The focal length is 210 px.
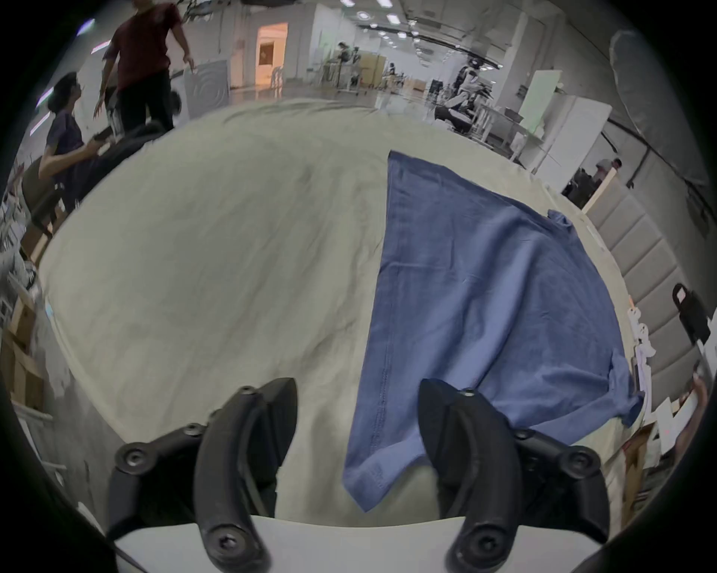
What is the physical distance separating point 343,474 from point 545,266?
0.420 m

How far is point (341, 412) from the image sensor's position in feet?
0.434

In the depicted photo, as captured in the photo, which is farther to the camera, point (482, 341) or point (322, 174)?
point (322, 174)

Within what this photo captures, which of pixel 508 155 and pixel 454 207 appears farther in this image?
pixel 508 155

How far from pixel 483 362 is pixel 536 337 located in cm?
11.2

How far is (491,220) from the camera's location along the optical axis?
0.309 meters

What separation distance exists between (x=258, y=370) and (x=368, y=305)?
10.3 cm

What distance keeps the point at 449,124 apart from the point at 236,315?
4295 millimetres

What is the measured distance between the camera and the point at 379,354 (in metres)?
0.158

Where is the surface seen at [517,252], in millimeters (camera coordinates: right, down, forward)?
(257, -57, 279)

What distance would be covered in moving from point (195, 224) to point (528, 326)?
1.394 feet

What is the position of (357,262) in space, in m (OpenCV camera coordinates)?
(-0.001, -0.024, 0.206)

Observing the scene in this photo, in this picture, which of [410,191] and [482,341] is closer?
[482,341]

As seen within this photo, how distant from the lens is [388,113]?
0.667 metres

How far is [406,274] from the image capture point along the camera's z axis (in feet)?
0.674

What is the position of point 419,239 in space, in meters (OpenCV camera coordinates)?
(0.071, -0.056, 0.238)

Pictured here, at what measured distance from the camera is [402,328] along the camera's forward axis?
17.3 centimetres

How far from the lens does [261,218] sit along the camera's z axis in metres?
0.221

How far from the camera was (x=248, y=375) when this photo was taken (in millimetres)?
133

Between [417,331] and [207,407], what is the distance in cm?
17.7

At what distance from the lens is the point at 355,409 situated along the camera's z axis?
13.5cm

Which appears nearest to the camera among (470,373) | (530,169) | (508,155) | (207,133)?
(470,373)

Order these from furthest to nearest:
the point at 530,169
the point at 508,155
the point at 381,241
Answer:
the point at 508,155 > the point at 530,169 > the point at 381,241
